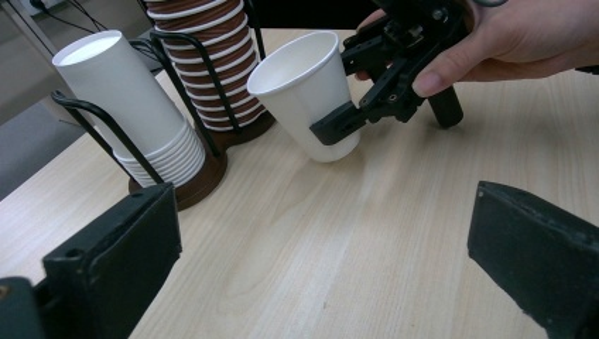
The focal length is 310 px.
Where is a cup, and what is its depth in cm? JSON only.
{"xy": [304, 85], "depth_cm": 22.7}
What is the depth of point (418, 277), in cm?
21.6
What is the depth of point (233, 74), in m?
0.30
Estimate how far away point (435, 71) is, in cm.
20.2
